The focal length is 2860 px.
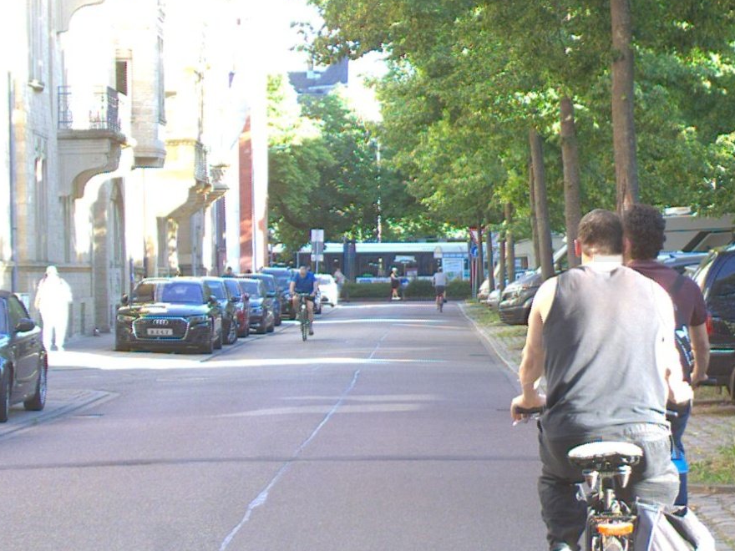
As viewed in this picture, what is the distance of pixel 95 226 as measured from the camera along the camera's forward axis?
63551 millimetres

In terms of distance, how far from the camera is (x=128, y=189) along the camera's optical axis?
70669mm

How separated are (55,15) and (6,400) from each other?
2921 cm

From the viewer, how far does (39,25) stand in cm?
5673

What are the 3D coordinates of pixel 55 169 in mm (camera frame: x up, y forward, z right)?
(2090, 56944, -6183)

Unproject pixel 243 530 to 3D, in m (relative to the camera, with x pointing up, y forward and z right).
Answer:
(-1.43, 16.11, -0.70)

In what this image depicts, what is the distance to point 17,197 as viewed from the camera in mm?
54641

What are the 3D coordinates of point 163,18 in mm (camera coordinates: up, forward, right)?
(6358, 71612, -5078)

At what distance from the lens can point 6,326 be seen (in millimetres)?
30888

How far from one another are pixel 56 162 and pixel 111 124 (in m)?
4.57

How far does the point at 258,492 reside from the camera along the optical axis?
1853 cm

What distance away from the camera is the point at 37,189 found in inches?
2224

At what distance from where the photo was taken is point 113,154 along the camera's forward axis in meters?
61.7

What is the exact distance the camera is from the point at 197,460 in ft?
72.6

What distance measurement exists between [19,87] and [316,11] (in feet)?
81.0
